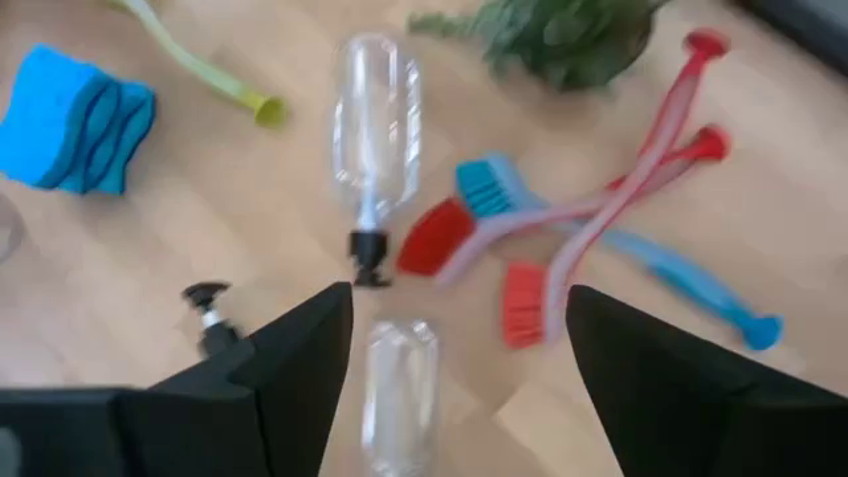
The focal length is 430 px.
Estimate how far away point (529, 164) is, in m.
0.356
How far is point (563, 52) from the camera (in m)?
0.289
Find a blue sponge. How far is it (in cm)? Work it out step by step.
Location: (77, 123)
Opposite edges: (49, 186), (96, 68)
Apparent span = sqrt((96 - 49)**2 + (186 - 68)**2) = 127 px
Real span ~ 10.4 cm
Distance = focal length * real span / apparent span = 430 * 10.4 / 127 = 35.2 cm
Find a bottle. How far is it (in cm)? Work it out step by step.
Location: (378, 104)
Opposite edges: (331, 158), (417, 161)
Apparent span = sqrt((417 - 331)**2 + (161 - 158)**2) = 86 px
Real span ~ 7.9 cm
Distance = focal length * real span / apparent span = 430 * 7.9 / 86 = 39.5 cm
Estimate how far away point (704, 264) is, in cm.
32.2
